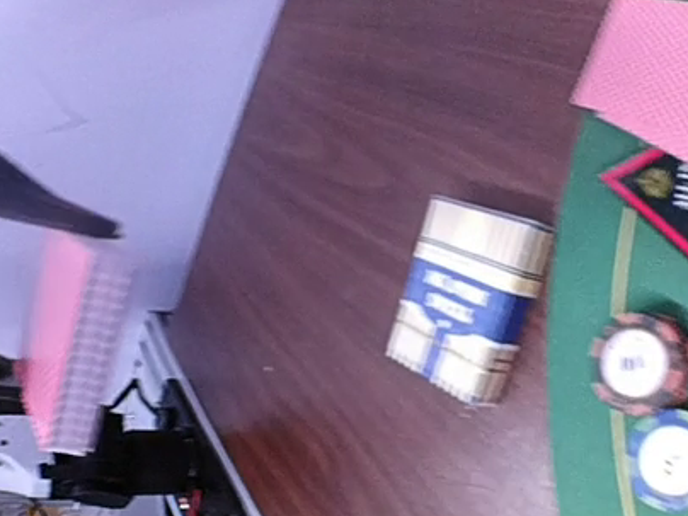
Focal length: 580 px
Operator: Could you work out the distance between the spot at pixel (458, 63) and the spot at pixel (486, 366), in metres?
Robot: 0.180
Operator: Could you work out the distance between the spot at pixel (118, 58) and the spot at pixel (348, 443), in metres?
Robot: 0.428
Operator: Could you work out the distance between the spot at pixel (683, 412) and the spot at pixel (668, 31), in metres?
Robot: 0.161
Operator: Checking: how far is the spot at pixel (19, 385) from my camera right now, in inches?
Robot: 8.0
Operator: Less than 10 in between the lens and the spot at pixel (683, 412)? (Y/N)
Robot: Y
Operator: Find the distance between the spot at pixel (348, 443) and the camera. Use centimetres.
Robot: 35.7
